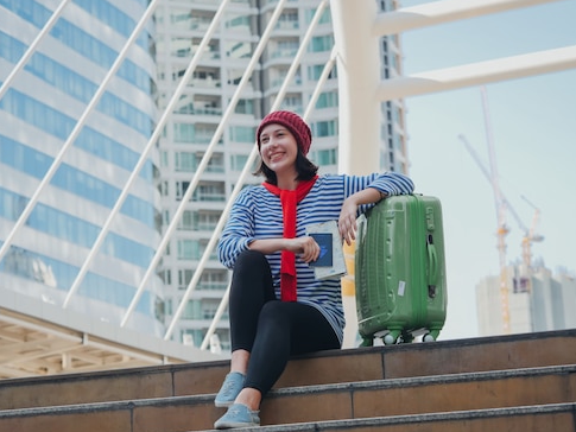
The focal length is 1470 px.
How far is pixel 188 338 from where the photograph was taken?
7542cm

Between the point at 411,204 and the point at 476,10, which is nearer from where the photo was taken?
the point at 411,204

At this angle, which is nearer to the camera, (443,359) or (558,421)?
(558,421)

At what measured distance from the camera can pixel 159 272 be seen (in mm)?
71051

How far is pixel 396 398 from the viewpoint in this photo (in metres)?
4.67

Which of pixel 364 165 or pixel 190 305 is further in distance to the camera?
pixel 190 305

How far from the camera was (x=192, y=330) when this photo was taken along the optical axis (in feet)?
259

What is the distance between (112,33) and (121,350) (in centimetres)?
4386

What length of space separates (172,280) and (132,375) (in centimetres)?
7196

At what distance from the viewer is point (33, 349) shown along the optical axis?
1894 cm

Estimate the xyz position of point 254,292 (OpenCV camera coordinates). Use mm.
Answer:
(-116, 267, 5123)

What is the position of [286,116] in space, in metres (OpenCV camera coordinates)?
(0.00, -0.38, 5.65)

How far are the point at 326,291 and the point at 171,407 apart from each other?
2.70ft

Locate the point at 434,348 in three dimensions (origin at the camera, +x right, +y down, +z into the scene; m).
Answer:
(0.49, 0.45, 4.98)

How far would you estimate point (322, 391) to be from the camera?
188 inches

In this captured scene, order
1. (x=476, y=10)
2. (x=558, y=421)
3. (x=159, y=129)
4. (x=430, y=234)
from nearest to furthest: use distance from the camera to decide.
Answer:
1. (x=558, y=421)
2. (x=430, y=234)
3. (x=476, y=10)
4. (x=159, y=129)

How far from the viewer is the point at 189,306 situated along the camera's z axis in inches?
3107

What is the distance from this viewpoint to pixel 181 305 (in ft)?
50.1

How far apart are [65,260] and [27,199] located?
9.60 ft

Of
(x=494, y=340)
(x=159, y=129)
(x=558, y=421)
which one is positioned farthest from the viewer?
(x=159, y=129)

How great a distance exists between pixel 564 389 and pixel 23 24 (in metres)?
51.1

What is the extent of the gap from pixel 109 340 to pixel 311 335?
508 inches

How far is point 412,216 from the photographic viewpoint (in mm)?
5689
